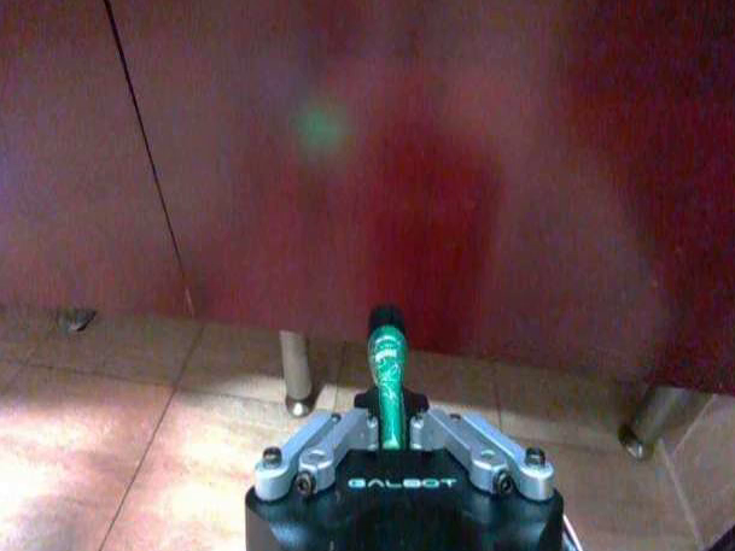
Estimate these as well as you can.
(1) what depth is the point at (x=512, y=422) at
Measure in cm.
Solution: 70.3 cm
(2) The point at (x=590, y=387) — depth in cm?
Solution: 75.1 cm
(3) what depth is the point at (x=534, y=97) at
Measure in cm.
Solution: 35.7 cm
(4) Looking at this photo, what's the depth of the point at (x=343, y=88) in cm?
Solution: 37.3 cm
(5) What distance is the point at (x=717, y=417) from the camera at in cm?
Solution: 56.4 cm
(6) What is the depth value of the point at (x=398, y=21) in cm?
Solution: 33.9 cm
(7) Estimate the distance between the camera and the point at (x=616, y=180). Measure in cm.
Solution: 38.7 cm
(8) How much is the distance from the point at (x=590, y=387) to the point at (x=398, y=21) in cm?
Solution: 66.4 cm
